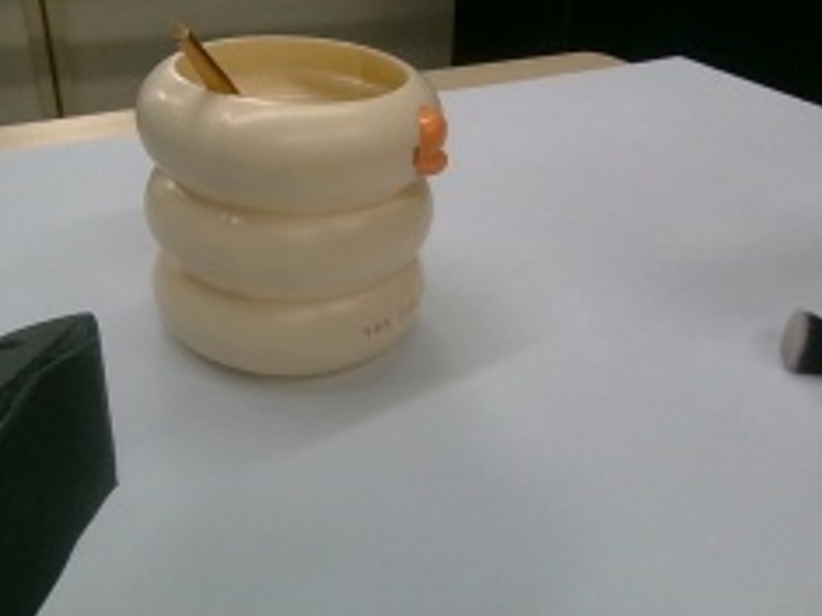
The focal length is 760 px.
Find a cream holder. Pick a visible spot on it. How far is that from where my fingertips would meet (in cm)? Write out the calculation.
Where the fingertips would meet: at (457, 340), depth ≈ 11.4 cm
Cream holder: at (285, 194), depth ≈ 22.8 cm
Forward = object depth − fingertip depth = 22.8 − 11.4 = 11.4 cm
Right of the fingertips ≈ -4.2 cm
Down from the fingertips ≈ -3.6 cm
Distance = √(forward² + right² + down²) = √(11.4² + (-4.2)² + (-3.6)²) = 12.7 cm
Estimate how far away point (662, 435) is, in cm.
26.2
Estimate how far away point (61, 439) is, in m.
0.082
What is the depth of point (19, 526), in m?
0.074
